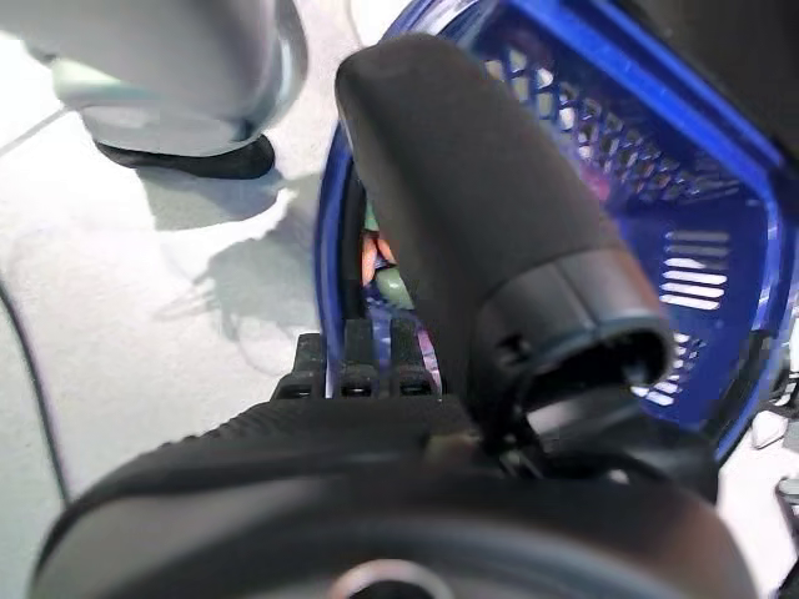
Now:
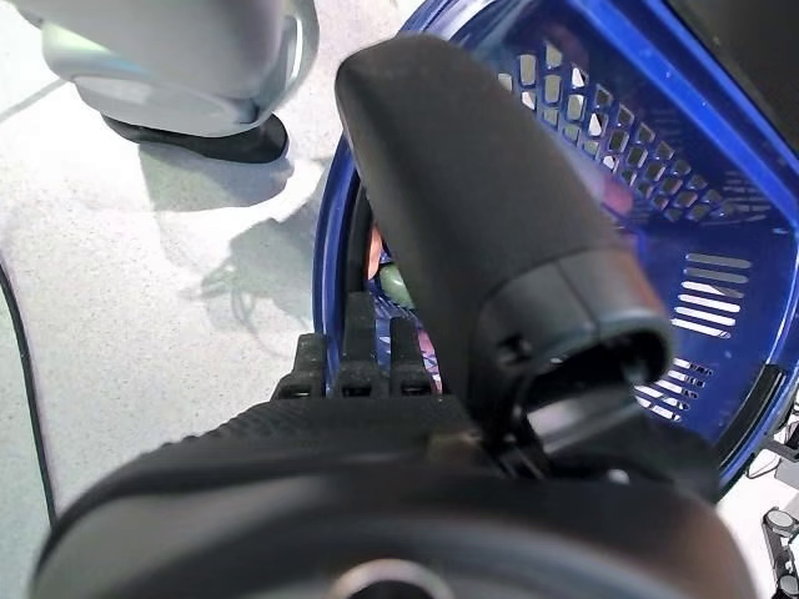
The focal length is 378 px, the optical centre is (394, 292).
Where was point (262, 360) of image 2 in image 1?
[268, 369]
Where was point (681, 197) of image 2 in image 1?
[655, 179]
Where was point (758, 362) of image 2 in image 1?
[747, 329]
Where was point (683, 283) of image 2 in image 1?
[667, 261]
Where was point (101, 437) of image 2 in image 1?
[116, 456]
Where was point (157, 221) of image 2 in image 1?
[156, 242]
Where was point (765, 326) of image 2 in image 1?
[750, 294]
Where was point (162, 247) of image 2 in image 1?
[163, 267]
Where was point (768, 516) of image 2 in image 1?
[780, 485]
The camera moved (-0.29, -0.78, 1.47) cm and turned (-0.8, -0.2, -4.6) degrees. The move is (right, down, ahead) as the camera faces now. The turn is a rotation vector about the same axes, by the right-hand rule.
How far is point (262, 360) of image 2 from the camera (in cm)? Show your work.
In image 1: (268, 369)
Lens distortion: small
With the camera's turn undone = (268, 369) rotated by (0.8, 0.2, 4.6) degrees = (264, 353)
Disparity in y = 353 − 360 = -7 px, too small to triangulate
Depth ≈ 53.7 cm
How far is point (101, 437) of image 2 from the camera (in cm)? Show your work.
In image 1: (116, 456)
Lens distortion: small
With the camera's turn undone = (116, 456) rotated by (0.8, 0.2, 4.6) degrees = (108, 427)
Disparity in y = 427 − 437 = -10 px
Pixels from centre = 427 − 292 = 135 px
Depth = (focal length × move down − pixels from centre × move ahead) / disparity = (378 × (-0.78) − 135 × 1.47) / (-10) = (-294.84 − 198.45) / (-10) = -493.29 / (-10) = 49.3 cm
